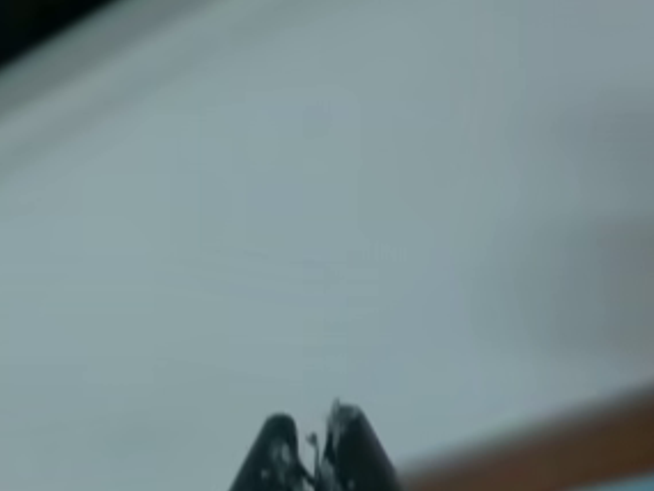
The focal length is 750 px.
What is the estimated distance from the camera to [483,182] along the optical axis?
15.44 inches

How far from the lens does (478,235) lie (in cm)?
41.7

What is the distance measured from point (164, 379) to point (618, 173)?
301mm

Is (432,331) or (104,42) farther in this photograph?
(432,331)

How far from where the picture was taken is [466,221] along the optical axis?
0.410m

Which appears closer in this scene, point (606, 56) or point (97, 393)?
point (606, 56)

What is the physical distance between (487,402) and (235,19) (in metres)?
0.321

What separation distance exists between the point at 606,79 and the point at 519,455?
10.71 inches

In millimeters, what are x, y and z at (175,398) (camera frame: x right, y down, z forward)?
(-101, 101, 496)

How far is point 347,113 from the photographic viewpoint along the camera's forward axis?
36.0 centimetres

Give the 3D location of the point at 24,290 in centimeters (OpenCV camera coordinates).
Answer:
(-17.5, 2.6, 42.4)

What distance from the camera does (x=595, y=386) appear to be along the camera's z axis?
51.4 centimetres

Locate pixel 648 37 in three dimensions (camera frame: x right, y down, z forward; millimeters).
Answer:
(147, -96, 343)

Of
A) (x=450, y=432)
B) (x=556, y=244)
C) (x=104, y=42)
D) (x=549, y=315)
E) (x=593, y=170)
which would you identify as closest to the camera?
(x=104, y=42)

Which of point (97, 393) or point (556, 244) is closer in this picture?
point (556, 244)

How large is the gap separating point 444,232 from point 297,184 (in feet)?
0.289

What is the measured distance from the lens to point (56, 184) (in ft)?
1.234

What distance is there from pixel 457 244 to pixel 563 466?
18.2 cm

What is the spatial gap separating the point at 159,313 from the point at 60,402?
0.369 feet

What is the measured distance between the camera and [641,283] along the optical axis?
45.0cm

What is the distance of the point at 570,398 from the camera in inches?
20.53

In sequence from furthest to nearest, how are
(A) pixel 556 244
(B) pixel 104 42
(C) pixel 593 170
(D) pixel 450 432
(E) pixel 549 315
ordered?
(D) pixel 450 432 > (E) pixel 549 315 > (A) pixel 556 244 > (C) pixel 593 170 > (B) pixel 104 42

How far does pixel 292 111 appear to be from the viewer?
357mm
